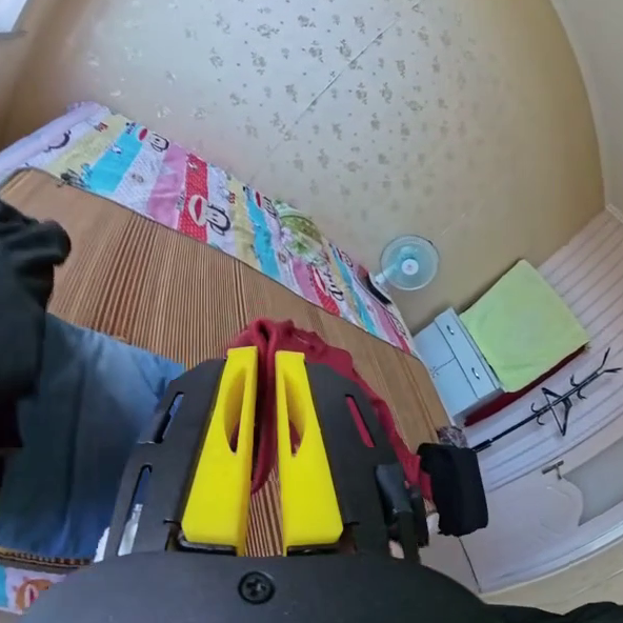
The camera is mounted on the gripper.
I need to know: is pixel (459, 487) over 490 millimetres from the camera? yes
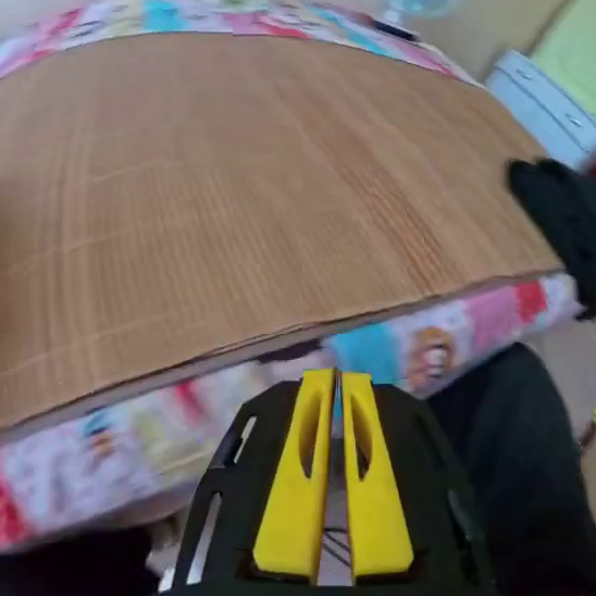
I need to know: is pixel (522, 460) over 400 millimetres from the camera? no
